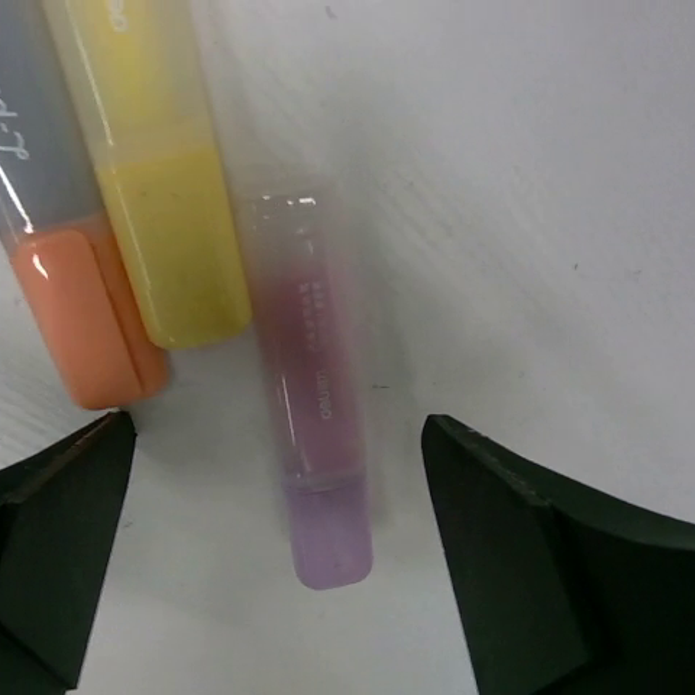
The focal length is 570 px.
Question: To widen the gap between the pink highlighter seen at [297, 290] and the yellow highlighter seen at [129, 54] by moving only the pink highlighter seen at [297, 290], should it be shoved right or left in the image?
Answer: Right.

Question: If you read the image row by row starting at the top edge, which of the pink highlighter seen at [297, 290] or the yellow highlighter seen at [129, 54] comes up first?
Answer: The yellow highlighter.

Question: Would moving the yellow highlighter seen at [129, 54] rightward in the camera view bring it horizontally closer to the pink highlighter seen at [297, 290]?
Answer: Yes.

